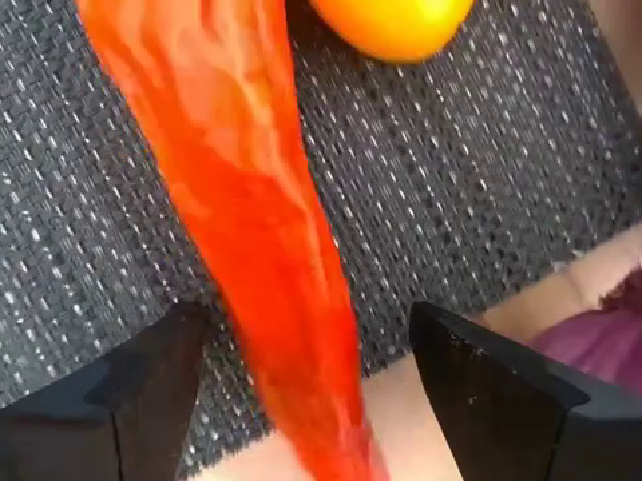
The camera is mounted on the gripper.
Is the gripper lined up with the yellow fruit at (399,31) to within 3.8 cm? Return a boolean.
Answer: False
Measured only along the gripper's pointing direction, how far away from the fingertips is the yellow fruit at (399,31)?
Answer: Roughly 0.6 cm.
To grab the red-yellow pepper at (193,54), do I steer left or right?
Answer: Left for the red-yellow pepper at (193,54).
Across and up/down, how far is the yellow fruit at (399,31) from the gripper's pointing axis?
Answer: It's 1.6 cm right and 6.6 cm up in the gripper's frame.
